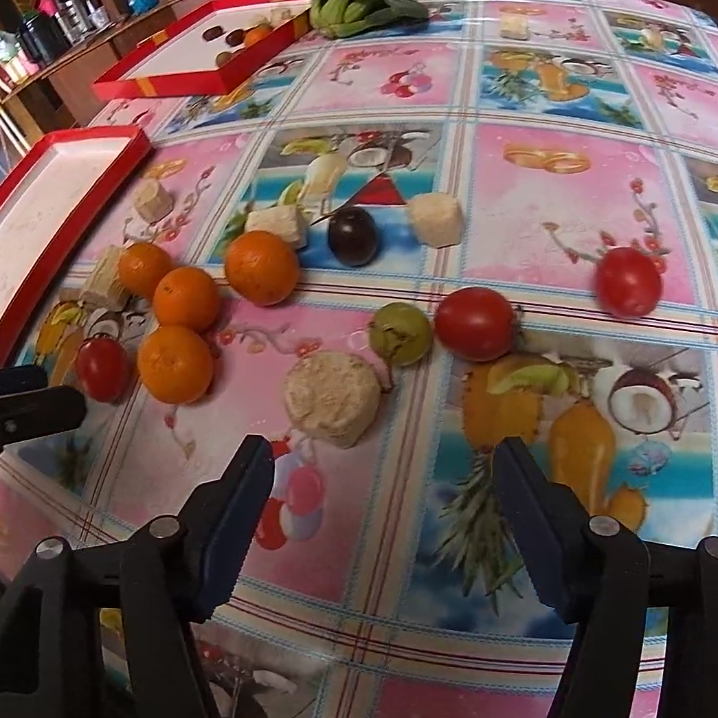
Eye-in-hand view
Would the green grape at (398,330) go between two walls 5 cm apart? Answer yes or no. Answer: yes
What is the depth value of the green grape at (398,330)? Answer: Roughly 16.1 cm.
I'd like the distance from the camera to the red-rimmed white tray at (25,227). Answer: 29.5 cm.
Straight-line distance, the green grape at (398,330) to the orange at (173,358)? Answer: It comes to 9.8 cm.
